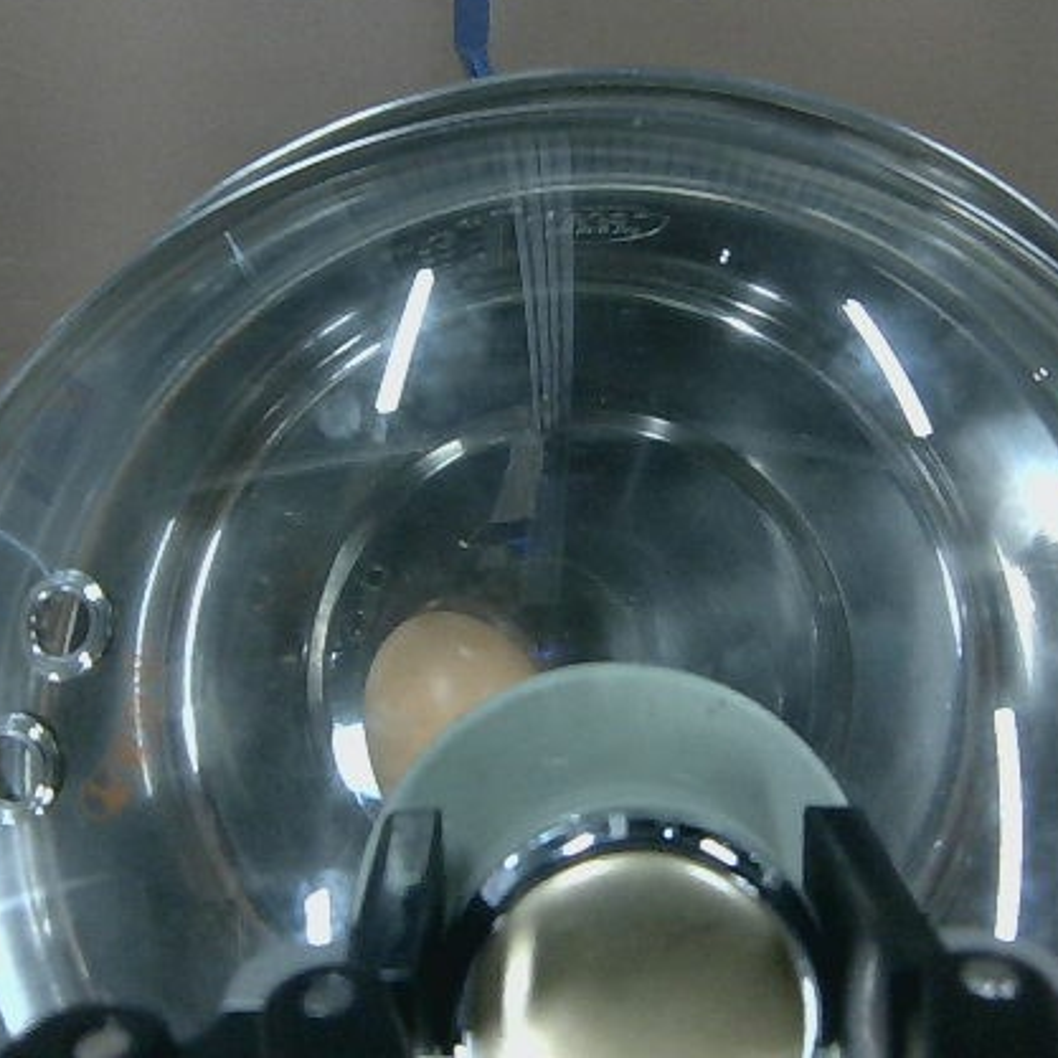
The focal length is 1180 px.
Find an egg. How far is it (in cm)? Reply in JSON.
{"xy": [445, 663], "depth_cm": 29.5}
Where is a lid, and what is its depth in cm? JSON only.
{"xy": [960, 582], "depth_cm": 26.8}
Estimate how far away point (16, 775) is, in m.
0.208
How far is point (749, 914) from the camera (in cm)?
13.3
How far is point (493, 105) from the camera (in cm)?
19.7
